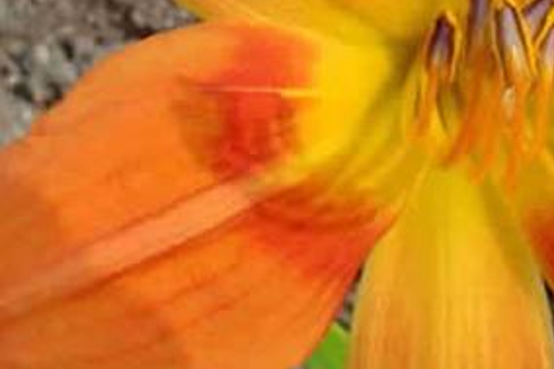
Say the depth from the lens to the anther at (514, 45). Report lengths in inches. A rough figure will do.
12in
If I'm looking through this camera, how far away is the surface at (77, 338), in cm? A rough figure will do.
30cm
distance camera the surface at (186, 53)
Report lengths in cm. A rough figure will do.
31cm
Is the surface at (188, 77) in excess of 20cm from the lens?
yep
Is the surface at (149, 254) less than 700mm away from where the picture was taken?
yep
